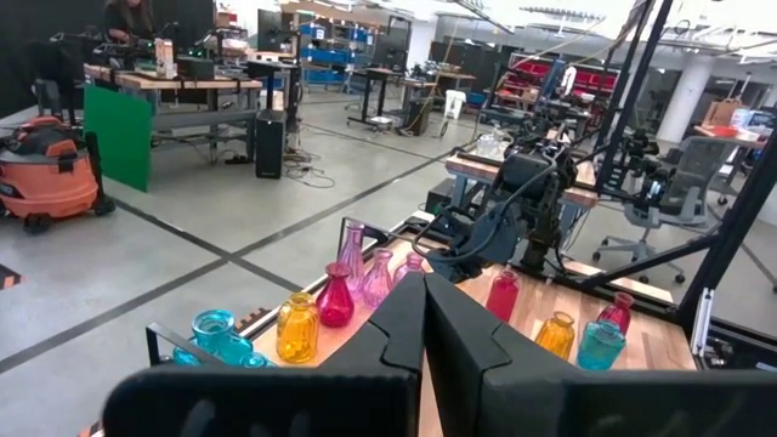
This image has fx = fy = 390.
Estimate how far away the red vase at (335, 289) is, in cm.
64.8
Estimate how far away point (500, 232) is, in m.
0.517
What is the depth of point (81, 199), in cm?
251.8
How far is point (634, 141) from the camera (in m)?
2.505
